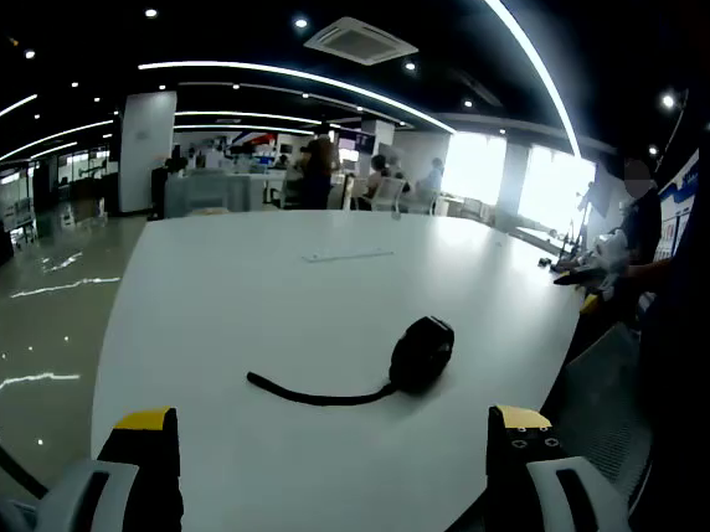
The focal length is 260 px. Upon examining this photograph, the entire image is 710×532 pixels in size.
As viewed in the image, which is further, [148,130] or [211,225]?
[148,130]

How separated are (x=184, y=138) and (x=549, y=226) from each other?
7.94m

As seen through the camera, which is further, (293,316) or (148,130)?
(148,130)

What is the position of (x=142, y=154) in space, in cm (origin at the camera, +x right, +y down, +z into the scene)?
(-404.1, -225.0, 349.3)

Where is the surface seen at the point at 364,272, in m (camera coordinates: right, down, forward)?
(0.022, 0.015, 0.642)

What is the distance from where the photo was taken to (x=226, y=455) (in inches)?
6.97

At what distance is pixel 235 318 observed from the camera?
384 millimetres

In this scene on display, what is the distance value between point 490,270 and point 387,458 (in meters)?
0.79

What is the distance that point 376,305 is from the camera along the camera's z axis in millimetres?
497

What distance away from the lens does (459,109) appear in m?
4.54

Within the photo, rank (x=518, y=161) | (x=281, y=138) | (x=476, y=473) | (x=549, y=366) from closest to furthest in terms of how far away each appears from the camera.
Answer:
1. (x=476, y=473)
2. (x=549, y=366)
3. (x=518, y=161)
4. (x=281, y=138)

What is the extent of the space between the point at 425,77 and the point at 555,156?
2.81m

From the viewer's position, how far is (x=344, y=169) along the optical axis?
377.7 centimetres

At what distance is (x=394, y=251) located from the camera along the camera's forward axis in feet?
2.75

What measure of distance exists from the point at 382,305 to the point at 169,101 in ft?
19.12

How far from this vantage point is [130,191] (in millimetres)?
3564

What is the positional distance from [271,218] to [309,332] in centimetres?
73.7

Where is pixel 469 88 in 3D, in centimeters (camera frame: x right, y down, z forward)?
(201.0, -312.5, 351.1)

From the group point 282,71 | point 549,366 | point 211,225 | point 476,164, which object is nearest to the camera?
point 549,366

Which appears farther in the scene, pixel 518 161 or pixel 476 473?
pixel 518 161

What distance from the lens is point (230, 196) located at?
3.742 ft

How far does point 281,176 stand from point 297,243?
2672 mm

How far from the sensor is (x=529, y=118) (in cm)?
366.6
